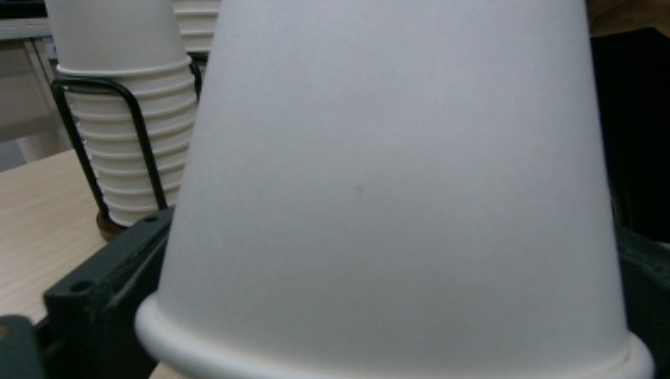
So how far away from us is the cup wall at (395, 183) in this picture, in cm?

5.4 cm

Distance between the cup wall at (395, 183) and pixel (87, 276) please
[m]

0.061 m

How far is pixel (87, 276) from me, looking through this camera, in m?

0.070 m

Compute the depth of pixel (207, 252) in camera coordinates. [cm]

6.3 cm

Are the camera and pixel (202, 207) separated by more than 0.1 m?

no

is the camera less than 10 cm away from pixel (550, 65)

yes

